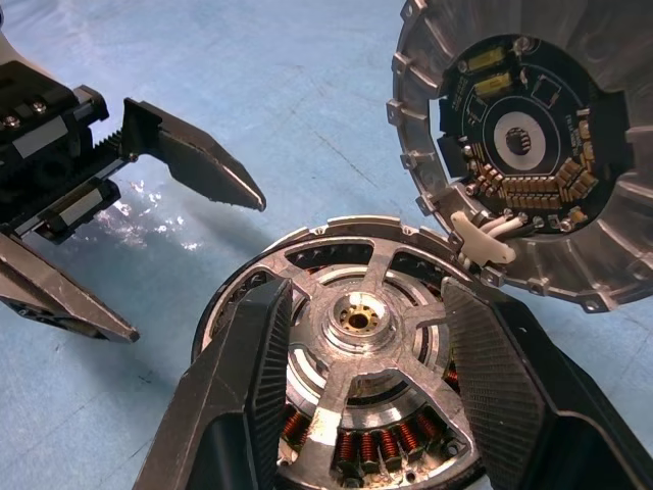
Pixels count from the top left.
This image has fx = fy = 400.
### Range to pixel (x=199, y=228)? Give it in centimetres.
~21.4cm.

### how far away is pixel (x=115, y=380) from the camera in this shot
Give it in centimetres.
~16.9cm.

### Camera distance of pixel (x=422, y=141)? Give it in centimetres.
~13.2cm.

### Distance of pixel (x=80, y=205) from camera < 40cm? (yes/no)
Yes.

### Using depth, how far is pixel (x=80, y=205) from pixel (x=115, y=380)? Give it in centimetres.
~7.5cm.

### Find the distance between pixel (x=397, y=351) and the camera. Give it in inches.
~4.8in.

